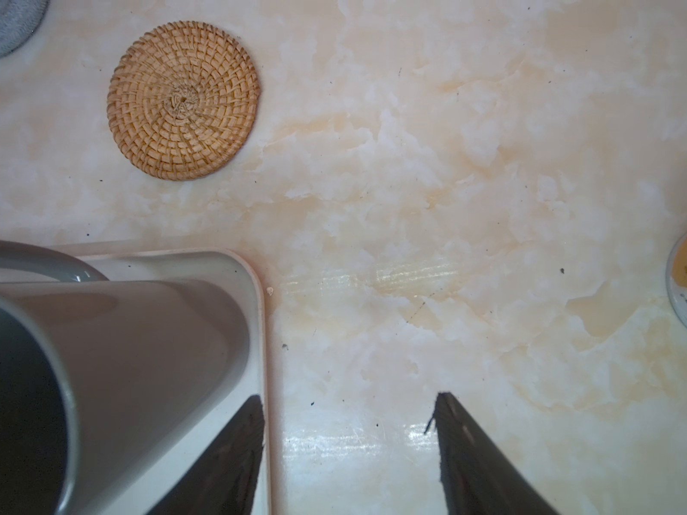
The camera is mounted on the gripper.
Work out how far the rattan coaster at 183,97 is from the camera's viewpoint. I need it in inches. A rough figure will do.
Answer:
8 in, roughly.
How much is the width of the rattan coaster at 183,97, in inches? A rough figure will do.
Answer:
Probably around 4 in.
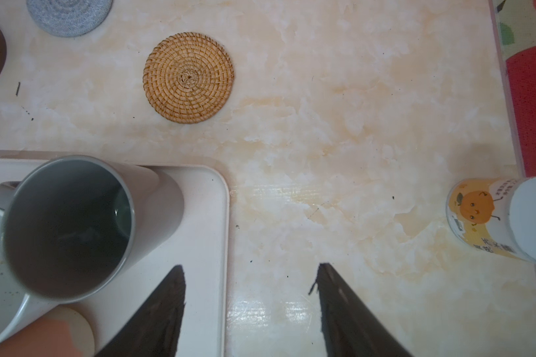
Work out how far the rattan coaster at 189,72 is from the camera's viewpoint. I need it in inches. A rough figure will do.
Answer:
11 in, roughly.
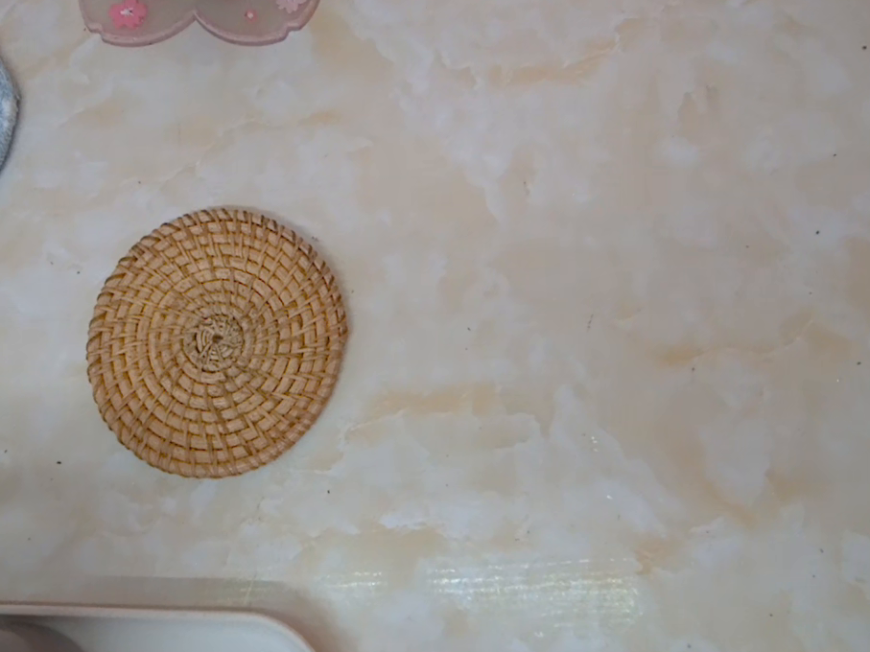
Work out how far the rattan coaster at 221,307 is from the camera's viewpoint. I need it in inches. A rough figure will do.
Answer:
11 in, roughly.
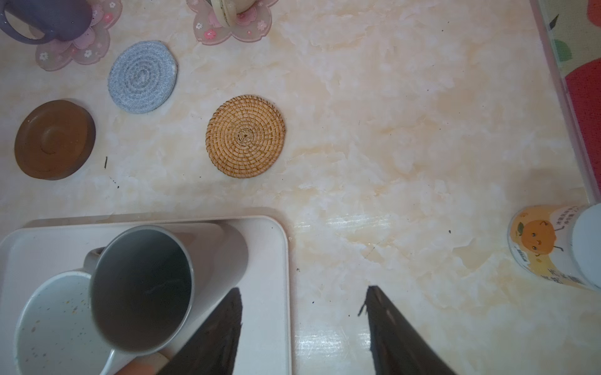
Work out how far the rattan coaster at 247,128 is from the camera's viewpoint. I need it in inches. A rough figure will do.
Answer:
11 in, roughly.
